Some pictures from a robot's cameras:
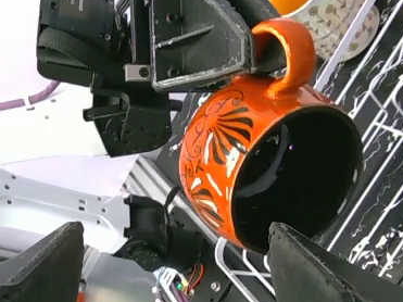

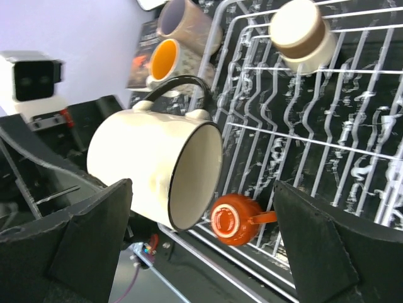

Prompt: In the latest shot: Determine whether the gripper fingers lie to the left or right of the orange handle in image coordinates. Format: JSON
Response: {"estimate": "left"}

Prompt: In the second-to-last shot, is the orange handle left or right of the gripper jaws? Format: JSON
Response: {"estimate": "right"}

